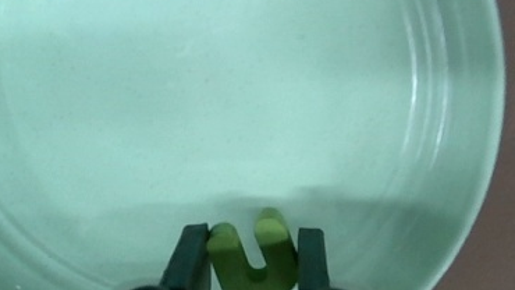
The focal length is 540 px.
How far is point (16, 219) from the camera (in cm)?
19.0
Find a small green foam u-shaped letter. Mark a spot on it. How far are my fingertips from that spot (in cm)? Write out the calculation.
Where the fingertips would meet: at (251, 278), depth ~ 16.4 cm
Small green foam u-shaped letter: at (248, 285), depth ~ 14.7 cm
Ahead = object depth - fingertip depth = 14.7 - 16.4 = -1.7 cm
Right of the fingertips ~ 0.0 cm
Down from the fingertips ~ -0.5 cm
Distance = sqrt(ahead**2 + right**2 + down**2) = sqrt((-1.7)**2 + 0.0**2 + (-0.5)**2) = 1.8 cm
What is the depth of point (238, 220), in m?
0.183
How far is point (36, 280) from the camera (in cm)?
19.0
